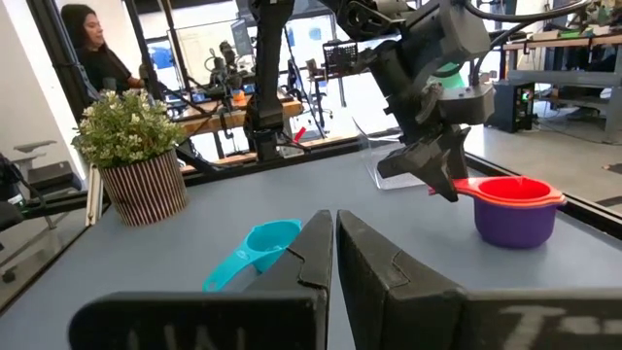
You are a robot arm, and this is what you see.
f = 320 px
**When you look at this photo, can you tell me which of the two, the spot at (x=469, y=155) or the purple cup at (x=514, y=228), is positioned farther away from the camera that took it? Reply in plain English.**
Between the purple cup at (x=514, y=228) and the spot at (x=469, y=155), the one that lies farther from the camera is the spot at (x=469, y=155).

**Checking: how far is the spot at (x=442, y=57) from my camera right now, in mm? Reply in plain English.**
The distance between the lens and the spot at (x=442, y=57) is 311 mm.

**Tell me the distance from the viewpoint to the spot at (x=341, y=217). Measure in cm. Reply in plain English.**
The spot at (x=341, y=217) has a depth from the camera of 9.8 cm.

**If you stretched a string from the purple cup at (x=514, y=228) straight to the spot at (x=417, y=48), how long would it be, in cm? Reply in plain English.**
Measured point to point, the purple cup at (x=514, y=228) and the spot at (x=417, y=48) are 22.2 cm apart.

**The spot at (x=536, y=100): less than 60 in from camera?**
nope

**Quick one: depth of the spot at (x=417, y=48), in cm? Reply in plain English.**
Seen from the camera, the spot at (x=417, y=48) lies at a depth of 32.9 cm.

